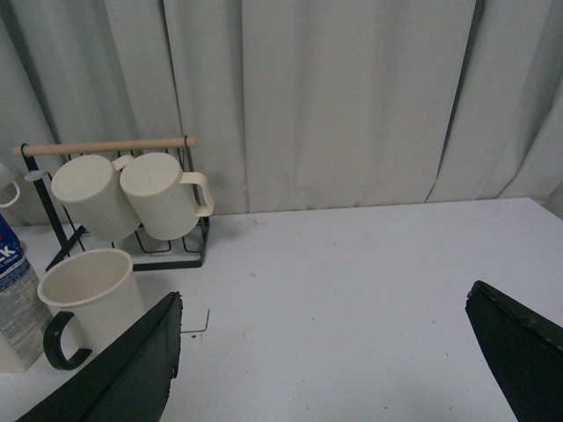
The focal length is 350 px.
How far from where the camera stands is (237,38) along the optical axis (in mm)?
473

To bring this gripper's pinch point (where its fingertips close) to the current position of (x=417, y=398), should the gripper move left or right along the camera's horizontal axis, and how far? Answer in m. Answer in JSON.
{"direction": "right", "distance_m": 0.126}

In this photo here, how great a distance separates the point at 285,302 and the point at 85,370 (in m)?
0.404

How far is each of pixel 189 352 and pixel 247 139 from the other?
32.1 centimetres

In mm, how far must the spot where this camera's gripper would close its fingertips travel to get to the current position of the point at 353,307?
375

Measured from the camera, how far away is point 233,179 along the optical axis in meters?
0.607

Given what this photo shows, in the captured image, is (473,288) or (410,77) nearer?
(473,288)

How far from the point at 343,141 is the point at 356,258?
19.2cm

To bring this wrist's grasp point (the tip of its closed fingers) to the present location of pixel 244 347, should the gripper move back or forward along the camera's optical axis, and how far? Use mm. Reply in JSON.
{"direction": "forward", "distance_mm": 300}

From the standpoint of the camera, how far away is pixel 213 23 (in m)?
0.457

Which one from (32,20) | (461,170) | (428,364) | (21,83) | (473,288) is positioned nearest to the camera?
(473,288)

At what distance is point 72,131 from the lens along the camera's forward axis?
0.534 m

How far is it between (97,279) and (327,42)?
0.434 meters

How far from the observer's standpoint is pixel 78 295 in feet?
1.365

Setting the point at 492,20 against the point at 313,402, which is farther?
the point at 492,20

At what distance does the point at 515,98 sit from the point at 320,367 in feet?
1.626

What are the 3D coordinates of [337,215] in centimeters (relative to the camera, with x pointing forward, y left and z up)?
(65.1, -10.3, -0.1)

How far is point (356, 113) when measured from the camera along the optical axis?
546 millimetres

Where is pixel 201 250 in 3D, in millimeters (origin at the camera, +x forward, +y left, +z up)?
(550, 125, -55)

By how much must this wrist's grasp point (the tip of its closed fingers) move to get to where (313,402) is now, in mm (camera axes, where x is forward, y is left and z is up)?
(242, -23, -162)

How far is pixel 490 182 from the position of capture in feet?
2.145

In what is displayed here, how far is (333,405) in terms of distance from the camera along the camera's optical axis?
0.339 m

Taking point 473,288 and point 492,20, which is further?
point 492,20

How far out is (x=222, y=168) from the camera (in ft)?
1.931

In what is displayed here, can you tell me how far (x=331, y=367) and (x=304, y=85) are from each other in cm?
37.9

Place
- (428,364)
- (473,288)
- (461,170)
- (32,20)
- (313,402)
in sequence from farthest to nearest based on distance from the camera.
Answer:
(461,170) > (32,20) > (428,364) > (313,402) > (473,288)

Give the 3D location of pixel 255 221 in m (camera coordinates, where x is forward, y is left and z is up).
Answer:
(0.639, 0.048, -0.012)
